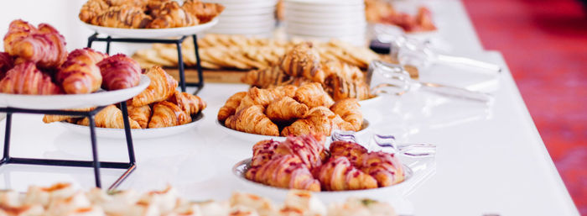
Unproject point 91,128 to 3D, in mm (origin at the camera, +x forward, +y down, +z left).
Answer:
(861, 27, 272)

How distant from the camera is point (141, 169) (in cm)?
102

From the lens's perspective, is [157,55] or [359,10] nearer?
[157,55]

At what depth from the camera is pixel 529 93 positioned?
15.3 ft

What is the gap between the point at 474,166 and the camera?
1.07 meters

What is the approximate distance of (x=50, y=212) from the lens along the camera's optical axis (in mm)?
653

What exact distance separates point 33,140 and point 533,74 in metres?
4.75

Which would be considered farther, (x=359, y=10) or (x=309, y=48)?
(x=359, y=10)

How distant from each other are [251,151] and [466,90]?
63 cm

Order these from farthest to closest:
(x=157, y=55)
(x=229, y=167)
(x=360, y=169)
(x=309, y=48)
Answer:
(x=157, y=55), (x=309, y=48), (x=229, y=167), (x=360, y=169)

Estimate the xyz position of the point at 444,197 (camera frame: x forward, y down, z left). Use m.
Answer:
(0.93, 0.13, -0.22)

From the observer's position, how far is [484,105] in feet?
4.94

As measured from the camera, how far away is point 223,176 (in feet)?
3.28

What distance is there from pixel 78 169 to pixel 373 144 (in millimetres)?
467

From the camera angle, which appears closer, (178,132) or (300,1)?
(178,132)

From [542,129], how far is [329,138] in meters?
3.10

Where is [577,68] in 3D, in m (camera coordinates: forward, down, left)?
(5.37, -0.33, -2.38)

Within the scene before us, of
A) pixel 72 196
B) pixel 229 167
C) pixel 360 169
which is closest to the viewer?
pixel 72 196

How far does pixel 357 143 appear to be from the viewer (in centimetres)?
99

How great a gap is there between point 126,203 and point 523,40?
6452 mm

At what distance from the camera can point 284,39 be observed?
2631mm

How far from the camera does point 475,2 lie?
30.2 ft

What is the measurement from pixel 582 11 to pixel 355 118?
26.4ft
